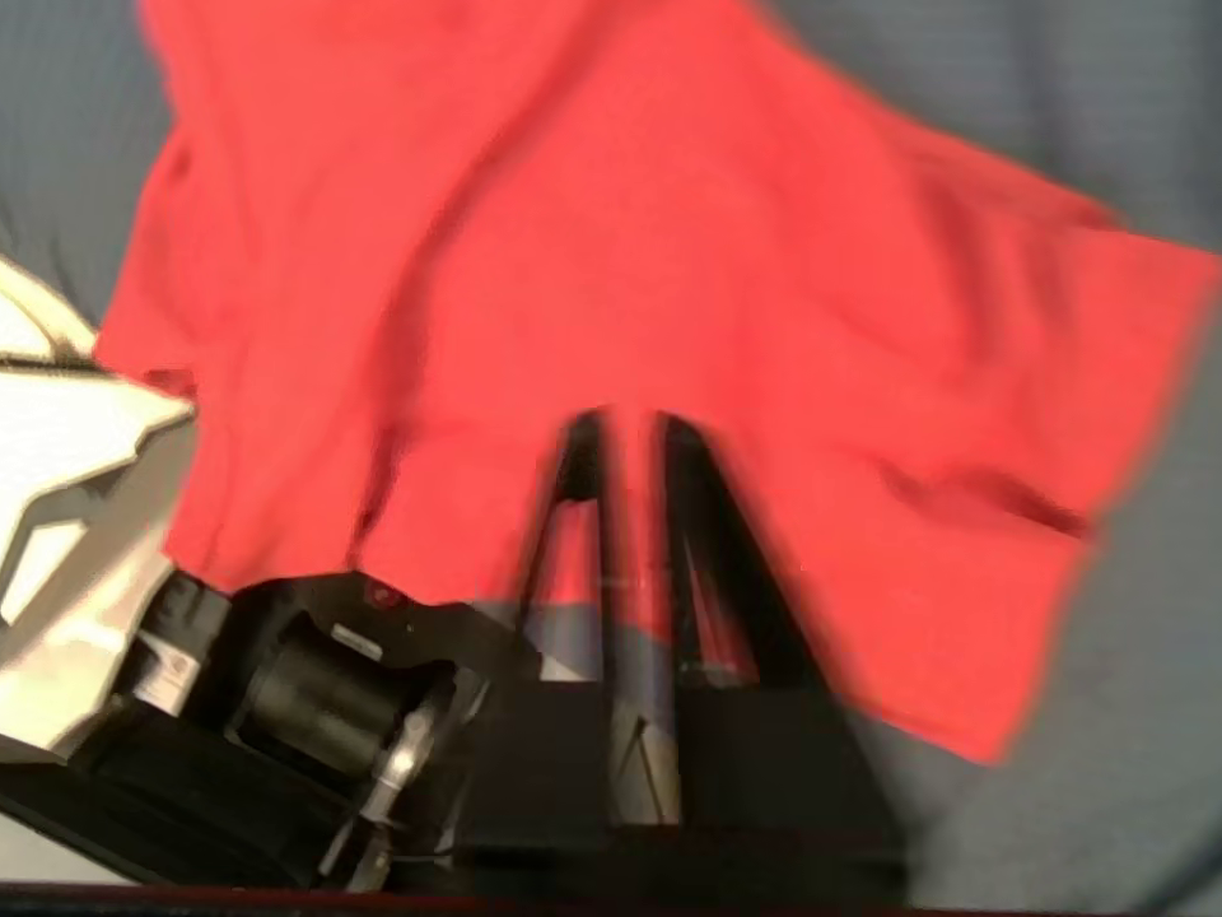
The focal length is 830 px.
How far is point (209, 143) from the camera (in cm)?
21.3
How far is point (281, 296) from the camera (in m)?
0.216
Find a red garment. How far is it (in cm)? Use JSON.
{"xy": [513, 214], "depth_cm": 21.5}
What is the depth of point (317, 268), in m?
0.212
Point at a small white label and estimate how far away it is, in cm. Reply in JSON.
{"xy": [344, 634], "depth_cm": 62.1}
